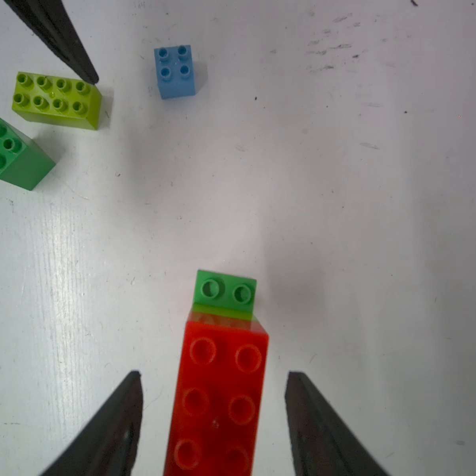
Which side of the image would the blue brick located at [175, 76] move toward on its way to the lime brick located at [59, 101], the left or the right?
left
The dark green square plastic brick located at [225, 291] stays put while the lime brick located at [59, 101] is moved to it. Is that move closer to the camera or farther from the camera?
closer
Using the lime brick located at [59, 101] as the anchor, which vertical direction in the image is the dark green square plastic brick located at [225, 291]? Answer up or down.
down
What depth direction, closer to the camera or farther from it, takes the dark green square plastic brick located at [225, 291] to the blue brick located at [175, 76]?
farther
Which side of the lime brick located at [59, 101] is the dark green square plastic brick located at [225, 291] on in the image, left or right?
right
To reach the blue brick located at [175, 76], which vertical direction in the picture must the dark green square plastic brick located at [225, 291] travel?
up
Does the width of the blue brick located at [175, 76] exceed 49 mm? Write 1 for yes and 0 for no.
0
